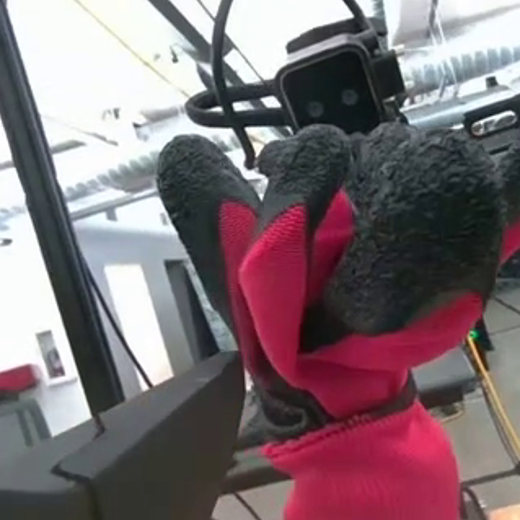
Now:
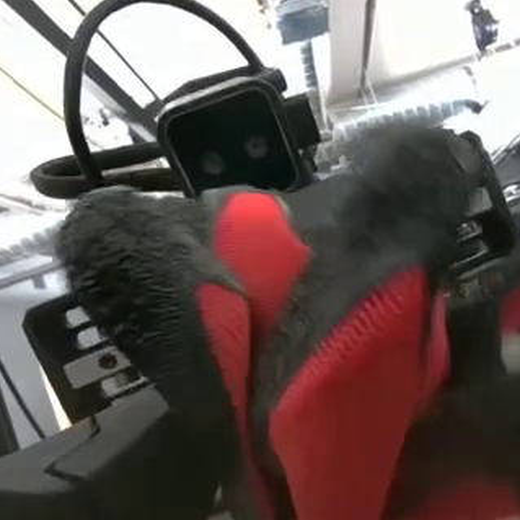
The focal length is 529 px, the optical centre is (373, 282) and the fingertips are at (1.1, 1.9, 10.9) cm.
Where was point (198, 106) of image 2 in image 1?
[306, 63]
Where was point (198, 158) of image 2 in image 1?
[304, 104]
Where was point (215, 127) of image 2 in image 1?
[319, 81]
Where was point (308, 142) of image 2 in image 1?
[393, 92]
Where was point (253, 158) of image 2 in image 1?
[346, 106]
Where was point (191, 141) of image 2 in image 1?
[300, 90]
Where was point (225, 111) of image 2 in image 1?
[326, 67]
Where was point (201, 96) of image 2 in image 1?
[309, 55]
